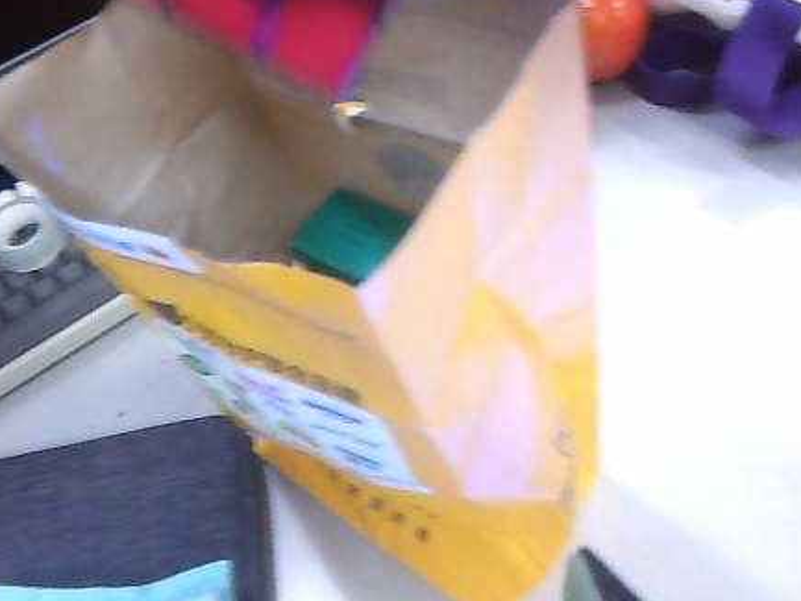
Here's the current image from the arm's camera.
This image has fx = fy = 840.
Question: What's the depth of the bag @ (422, 394) in this frame?
Answer: about 21.8 centimeters

Question: How far is the bag @ (422, 394) laterally from where the fingertips are?
Answer: right by 3.4 centimeters

